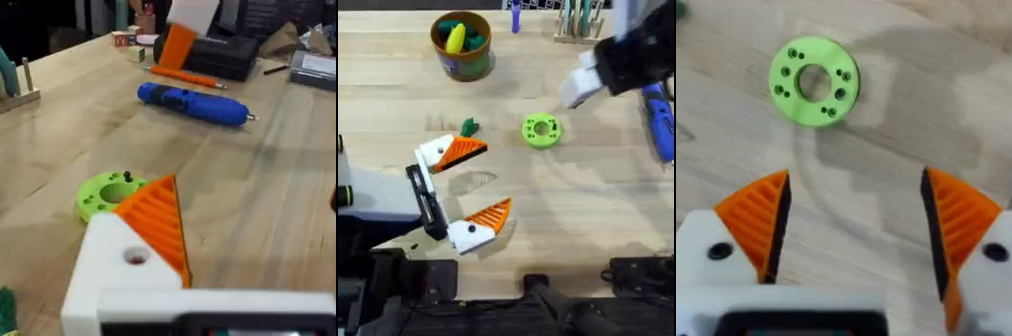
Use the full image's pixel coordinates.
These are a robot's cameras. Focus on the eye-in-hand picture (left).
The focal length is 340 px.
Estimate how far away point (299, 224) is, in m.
0.415
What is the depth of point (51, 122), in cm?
55.6
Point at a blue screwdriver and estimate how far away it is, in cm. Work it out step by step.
Pixel: (192, 104)
Endpoints: (137, 90), (249, 117)
Size in the image = √((249 - 137)² + (117 - 90)²) = 115 px
Real size ≈ 21.1 cm
Depth = focal length · real size / size in the image = 340 · 21.1 / 115 = 62.4 cm
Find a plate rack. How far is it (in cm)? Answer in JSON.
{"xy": [7, 105], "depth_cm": 57.1}
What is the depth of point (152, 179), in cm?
45.7
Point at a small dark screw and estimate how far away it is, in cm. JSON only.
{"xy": [128, 175], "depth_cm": 41.7}
